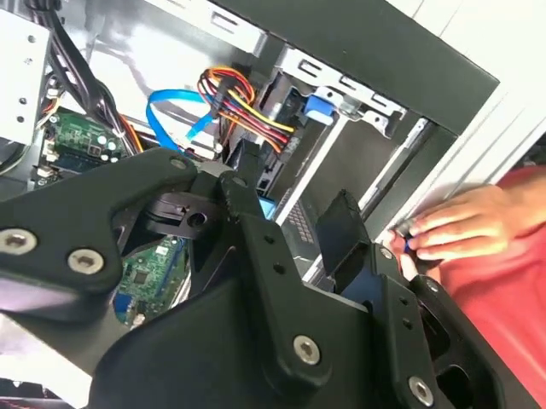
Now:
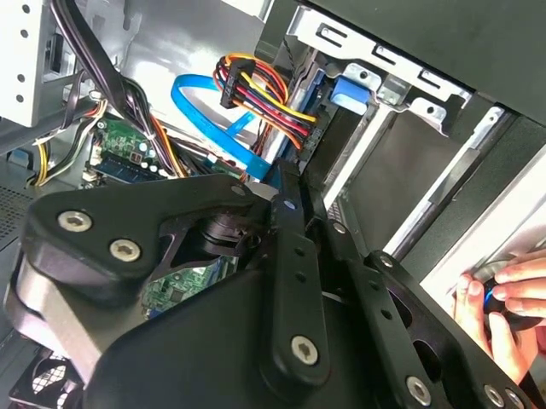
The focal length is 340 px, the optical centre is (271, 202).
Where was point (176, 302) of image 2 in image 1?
[140, 284]
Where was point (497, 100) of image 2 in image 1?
[423, 114]
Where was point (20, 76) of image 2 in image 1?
[22, 99]
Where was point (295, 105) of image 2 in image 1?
[273, 115]
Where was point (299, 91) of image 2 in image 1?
[275, 104]
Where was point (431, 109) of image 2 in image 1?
[377, 118]
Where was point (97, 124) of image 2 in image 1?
[50, 119]
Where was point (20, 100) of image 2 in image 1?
[21, 120]
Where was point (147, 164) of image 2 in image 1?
[107, 157]
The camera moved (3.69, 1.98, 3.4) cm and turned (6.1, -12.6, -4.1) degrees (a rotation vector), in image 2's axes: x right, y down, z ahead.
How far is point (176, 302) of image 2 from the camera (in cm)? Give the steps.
Same point in image 1: (140, 284)
Lens distortion: small
With the camera's turn undone = (140, 284) rotated by (-6.1, 12.6, 4.1) degrees = (211, 311)
Disparity in x = 211 − 176 = 35 px
Pixels from centre = 211 − 271 = -60 px
Depth = (focal length × move right − pixels from centre × move ahead) ÷ disparity = (340 × 3.69 − (-60) × 3.4) ÷ 35 = (1254.6 − (-204)) ÷ 35 = 1458.6 ÷ 35 = 41.7 cm
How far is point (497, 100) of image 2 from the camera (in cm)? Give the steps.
Same point in image 1: (423, 114)
Lens distortion: small
With the camera's turn undone = (423, 114) rotated by (-6.1, 12.6, 4.1) degrees = (525, 158)
Disparity in y = 158 − 100 = 58 px
Pixels from centre = 158 − 202 = -44 px
Depth = (focal length × move down − pixels from centre × move ahead) ÷ disparity = (340 × 1.98 − (-44) × 3.4) ÷ 58 = (673.2 − (-149.6)) ÷ 58 = 822.8 ÷ 58 = 14.2 cm
